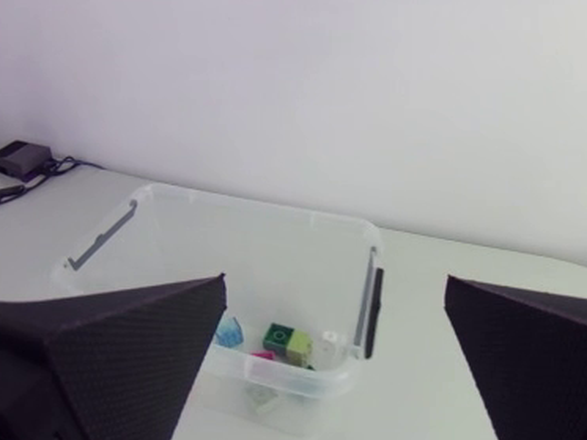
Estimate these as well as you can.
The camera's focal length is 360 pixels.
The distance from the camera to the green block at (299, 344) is 0.379 metres.
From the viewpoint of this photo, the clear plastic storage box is 0.383 metres away.
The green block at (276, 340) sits 0.392 metres from the camera.
